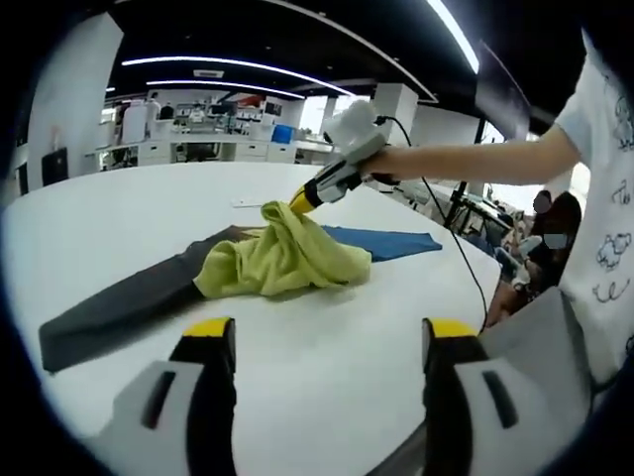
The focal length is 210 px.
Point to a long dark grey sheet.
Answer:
(120,309)

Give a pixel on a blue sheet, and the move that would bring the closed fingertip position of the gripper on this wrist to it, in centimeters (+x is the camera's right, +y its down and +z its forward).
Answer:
[381, 242], offset (14.3, -2.8, 39.1)

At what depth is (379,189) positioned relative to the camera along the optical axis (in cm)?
446.8

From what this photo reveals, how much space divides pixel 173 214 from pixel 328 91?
671.7cm

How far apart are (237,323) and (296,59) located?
5.38 meters

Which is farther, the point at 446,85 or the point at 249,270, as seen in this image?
the point at 446,85

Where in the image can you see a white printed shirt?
(599, 249)

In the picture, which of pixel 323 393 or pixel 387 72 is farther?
pixel 387 72

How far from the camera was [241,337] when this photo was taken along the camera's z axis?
0.21m

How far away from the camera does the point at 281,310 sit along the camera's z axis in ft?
0.88

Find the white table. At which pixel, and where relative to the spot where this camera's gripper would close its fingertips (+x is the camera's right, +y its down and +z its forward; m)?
(327, 297), offset (0.005, 0.048, 0.185)

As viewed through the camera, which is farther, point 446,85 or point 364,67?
point 364,67

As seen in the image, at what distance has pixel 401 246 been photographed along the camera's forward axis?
0.52 meters

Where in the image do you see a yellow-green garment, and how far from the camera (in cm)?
(281, 260), 30.5 cm

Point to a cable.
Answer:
[469,268]

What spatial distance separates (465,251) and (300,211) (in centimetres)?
60.5

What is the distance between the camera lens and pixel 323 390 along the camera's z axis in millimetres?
176

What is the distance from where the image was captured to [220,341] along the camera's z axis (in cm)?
8.0

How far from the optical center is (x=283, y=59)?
11.834 ft

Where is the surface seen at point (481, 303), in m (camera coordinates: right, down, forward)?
(0.353, 0.159, 0.356)

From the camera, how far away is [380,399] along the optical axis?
172 mm

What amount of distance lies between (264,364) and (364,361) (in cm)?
11.7

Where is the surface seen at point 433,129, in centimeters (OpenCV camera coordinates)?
(271.3, -262.7, 430.8)
